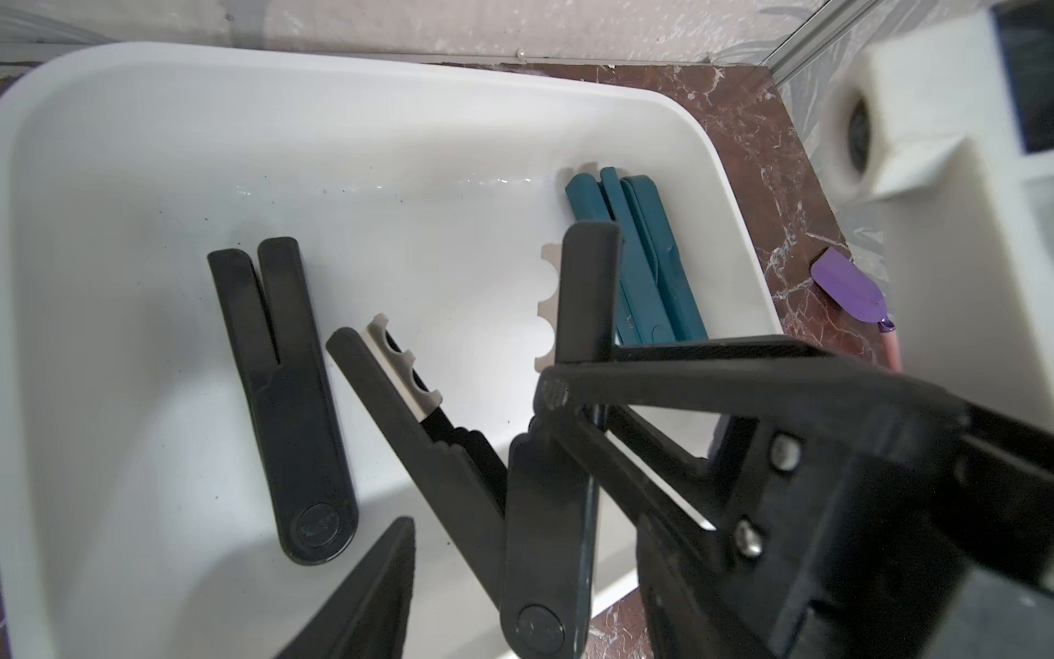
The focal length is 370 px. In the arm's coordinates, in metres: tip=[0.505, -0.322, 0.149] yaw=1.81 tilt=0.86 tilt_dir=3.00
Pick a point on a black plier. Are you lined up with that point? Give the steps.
Black plier: pixel (547, 514)
Where the gripper would land, going straight down: (501, 525)
Offset right in the image ≈ 0.011 m
Offset up in the image ≈ 0.002 m
Image right, in the arm's axes = (cos(yaw), sin(yaw)) = (cos(1.81), sin(1.81)) = (-0.237, 0.972)
Image up, in the arm's axes = (-sin(yaw), cos(yaw)) = (-0.972, -0.237)
Move = offset right × image right + offset up × image up = 0.011 × (-0.237, 0.972) + 0.002 × (-0.972, -0.237) = (-0.005, 0.010) m
Target = tip + move = (0.505, -0.322) + (-0.005, 0.010) = (0.500, -0.312) m
Distance to move = √((-0.005)² + 0.010²) = 0.011 m
Lined up (within 0.02 m)? 0.011 < 0.02, so yes
